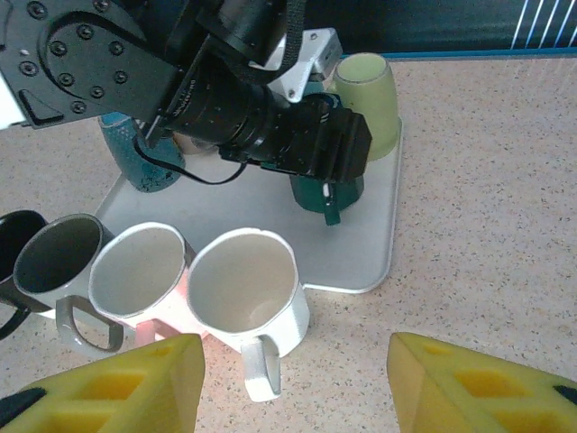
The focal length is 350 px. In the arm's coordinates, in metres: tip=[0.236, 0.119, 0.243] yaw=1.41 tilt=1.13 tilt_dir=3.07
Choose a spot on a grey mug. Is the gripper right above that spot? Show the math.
Grey mug: pixel (63, 262)
Where the gripper would land: below the picture
Error right in the picture: about -0.252 m
Error up in the picture: about 0.142 m
Picture right, in the arm's axes = (cos(yaw), sin(yaw)) = (cos(1.41), sin(1.41)) = (0.160, 0.987)
Picture up, in the arm's axes = (-sin(yaw), cos(yaw)) = (-0.987, 0.160)
Move = error right * picture right + error up * picture up = -0.252 * (0.160, 0.987) + 0.142 * (-0.987, 0.160) = (-0.180, -0.226) m
Goal = tip + move = (0.236, 0.119) + (-0.180, -0.226) = (0.056, -0.107) m
Length of the move = sqrt((-0.180)^2 + (-0.226)^2) = 0.289 m
Lined up (within 0.02 m)? 0.289 >= 0.02, so no
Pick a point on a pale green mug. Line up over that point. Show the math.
Pale green mug: pixel (369, 103)
Where the gripper would land: below the picture
Error right in the picture: about 0.056 m
Error up in the picture: about 0.300 m
Picture right, in the arm's axes = (cos(yaw), sin(yaw)) = (cos(1.41), sin(1.41)) = (0.160, 0.987)
Picture up, in the arm's axes = (-sin(yaw), cos(yaw)) = (-0.987, 0.160)
Move = error right * picture right + error up * picture up = 0.056 * (0.160, 0.987) + 0.300 * (-0.987, 0.160) = (-0.287, 0.103) m
Goal = tip + move = (0.236, 0.119) + (-0.287, 0.103) = (-0.051, 0.222) m
Length of the move = sqrt((-0.287)^2 + 0.103^2) = 0.305 m
Lined up before moving (within 0.02 m)? 0.305 >= 0.02, so no
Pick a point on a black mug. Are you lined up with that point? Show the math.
Black mug: pixel (18, 238)
Where the gripper would land: below the picture
Error right in the picture: about -0.330 m
Error up in the picture: about 0.185 m
Picture right, in the arm's axes = (cos(yaw), sin(yaw)) = (cos(1.41), sin(1.41)) = (0.160, 0.987)
Picture up, in the arm's axes = (-sin(yaw), cos(yaw)) = (-0.987, 0.160)
Move = error right * picture right + error up * picture up = -0.330 * (0.160, 0.987) + 0.185 * (-0.987, 0.160) = (-0.235, -0.296) m
Goal = tip + move = (0.236, 0.119) + (-0.235, -0.296) = (0.001, -0.177) m
Length of the move = sqrt((-0.235)^2 + (-0.296)^2) = 0.378 m
Lined up (within 0.02 m)? 0.378 >= 0.02, so no
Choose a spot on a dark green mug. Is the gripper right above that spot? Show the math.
Dark green mug: pixel (326, 198)
Where the gripper would land: below the picture
Error right in the picture: about 0.001 m
Error up in the picture: about 0.201 m
Picture right, in the arm's axes = (cos(yaw), sin(yaw)) = (cos(1.41), sin(1.41)) = (0.160, 0.987)
Picture up, in the arm's axes = (-sin(yaw), cos(yaw)) = (-0.987, 0.160)
Move = error right * picture right + error up * picture up = 0.001 * (0.160, 0.987) + 0.201 * (-0.987, 0.160) = (-0.198, 0.033) m
Goal = tip + move = (0.236, 0.119) + (-0.198, 0.033) = (0.038, 0.152) m
Length of the move = sqrt((-0.198)^2 + 0.033^2) = 0.201 m
Lined up (within 0.02 m)? 0.201 >= 0.02, so no
